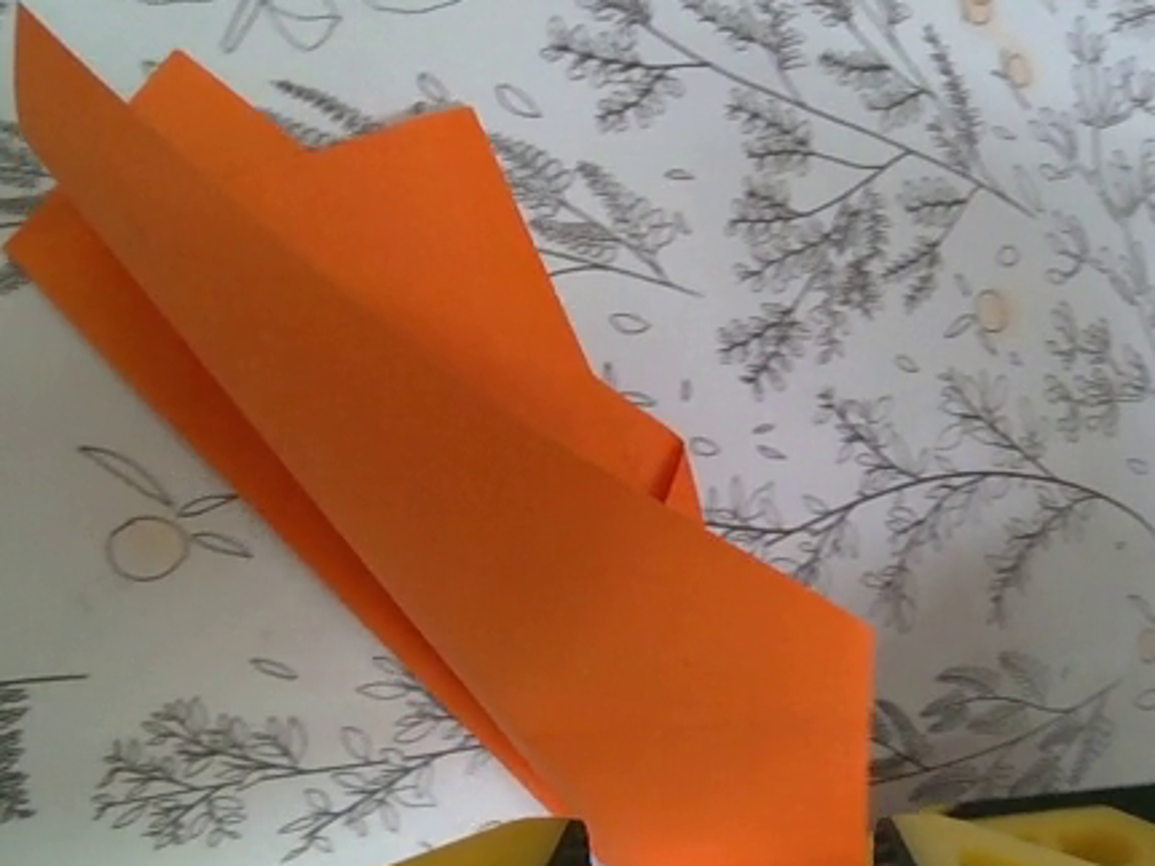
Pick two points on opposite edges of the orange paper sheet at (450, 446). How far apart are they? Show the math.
Physical size ≈ 5.0 cm
Edges: (320, 574), (570, 331)
Size in pixels = sqrt((570 - 320)^2 + (574 - 331)^2) = 349 px
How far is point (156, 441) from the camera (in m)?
0.13
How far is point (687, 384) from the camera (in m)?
0.17
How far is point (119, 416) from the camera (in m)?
0.12
